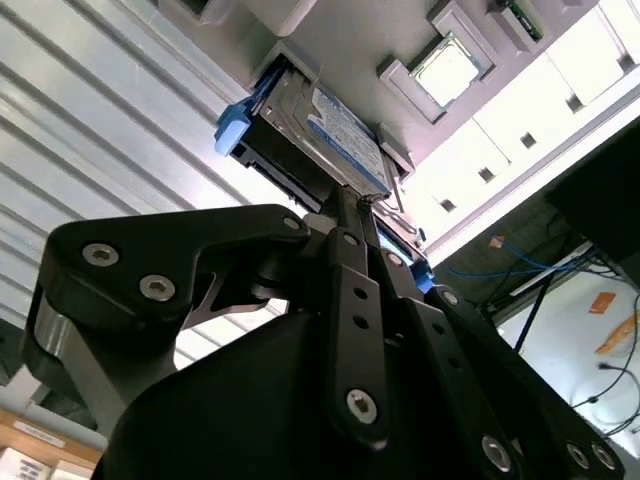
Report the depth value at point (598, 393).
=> approximately 1517 millimeters
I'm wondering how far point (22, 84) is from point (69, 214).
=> approximately 111 millimeters
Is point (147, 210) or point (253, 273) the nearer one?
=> point (253, 273)
